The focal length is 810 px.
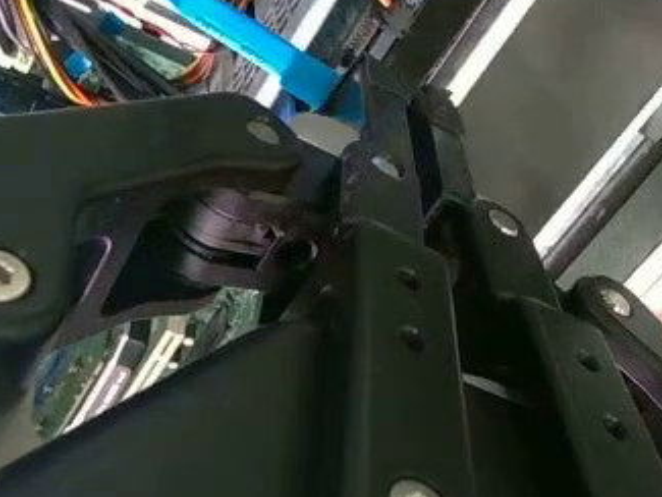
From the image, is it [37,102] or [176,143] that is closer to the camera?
[176,143]

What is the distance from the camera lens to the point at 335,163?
0.412 feet

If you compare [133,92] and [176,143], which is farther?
[133,92]

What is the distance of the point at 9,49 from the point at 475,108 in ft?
0.57

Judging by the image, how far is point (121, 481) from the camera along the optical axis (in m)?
0.07

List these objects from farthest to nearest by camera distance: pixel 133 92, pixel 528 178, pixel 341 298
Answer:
pixel 133 92
pixel 528 178
pixel 341 298

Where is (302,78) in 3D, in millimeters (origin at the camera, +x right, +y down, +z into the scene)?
(-6, -36, 167)

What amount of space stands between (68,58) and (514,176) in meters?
0.16

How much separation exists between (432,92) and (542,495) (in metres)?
0.09

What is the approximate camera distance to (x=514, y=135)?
0.27m

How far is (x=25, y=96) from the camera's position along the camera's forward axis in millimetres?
319

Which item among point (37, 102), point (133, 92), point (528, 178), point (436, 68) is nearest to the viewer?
point (436, 68)

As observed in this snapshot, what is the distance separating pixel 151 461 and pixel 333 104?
0.10 m

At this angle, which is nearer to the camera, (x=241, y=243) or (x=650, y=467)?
(x=650, y=467)

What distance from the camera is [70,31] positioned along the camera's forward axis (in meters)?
0.27

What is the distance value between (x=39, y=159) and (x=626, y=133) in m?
0.15

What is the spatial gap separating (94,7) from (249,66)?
0.267 feet

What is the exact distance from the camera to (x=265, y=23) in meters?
0.23

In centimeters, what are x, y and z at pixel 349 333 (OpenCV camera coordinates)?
(0.2, 0.9, 8.5)

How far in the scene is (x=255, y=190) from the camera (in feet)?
0.37

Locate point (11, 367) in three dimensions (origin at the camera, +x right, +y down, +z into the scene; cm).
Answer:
(-2.8, 1.0, 7.2)

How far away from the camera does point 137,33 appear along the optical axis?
27.9 centimetres

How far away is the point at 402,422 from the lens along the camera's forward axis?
2.98 inches
